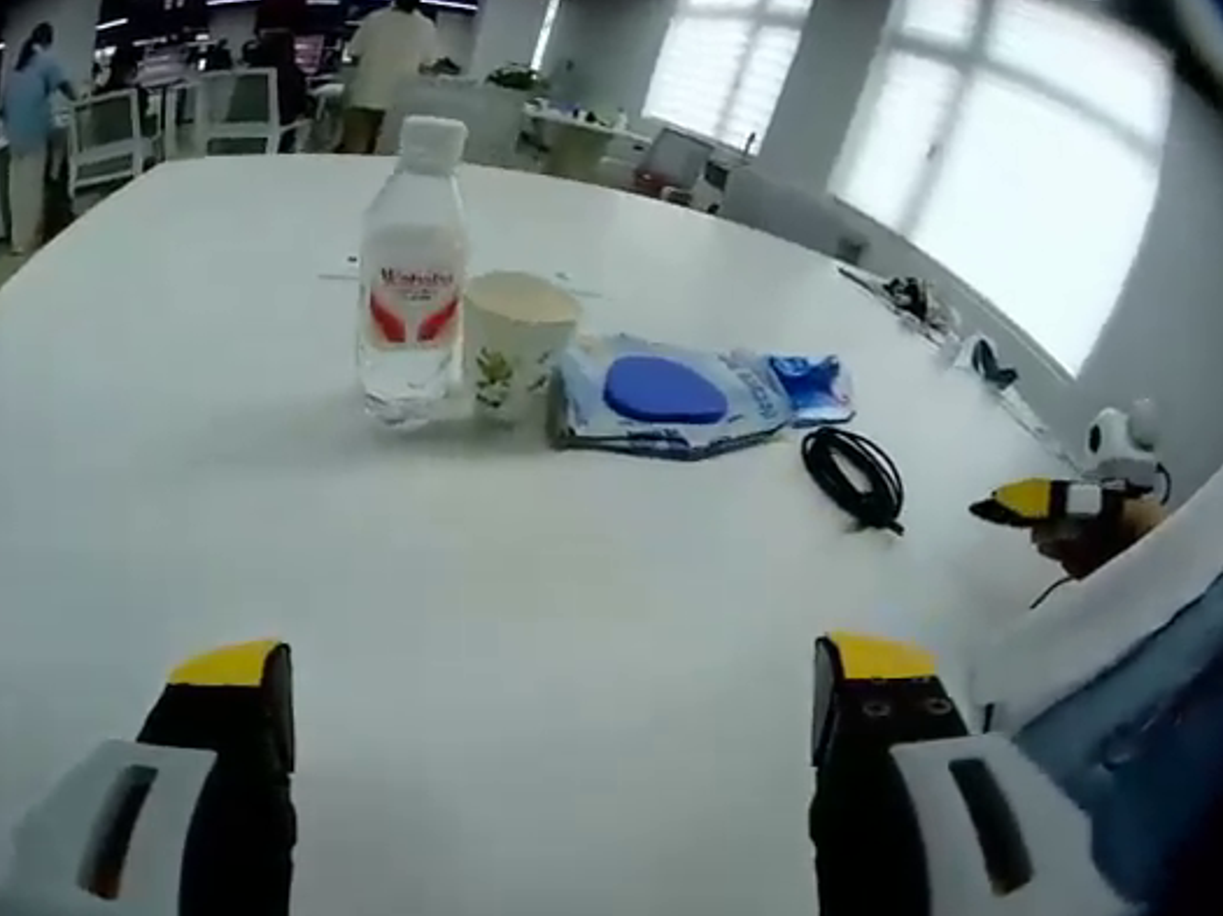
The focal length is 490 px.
Measure longest side of the paper cup seen at (522, 343). Answer in cm. -> 9.3
Judging by the image, how wide do you think the paper cup seen at (522, 343) is? Answer in cm. -> 5.8
which of the blue wipes pack seen at (676, 397) and the paper cup seen at (522, 343) does the camera see from farther away -> blue wipes pack
Now find how far the white table seen at (140, 483) is from the blue wipes pack seen at (676, 397). Answer in cm. -> 37.0
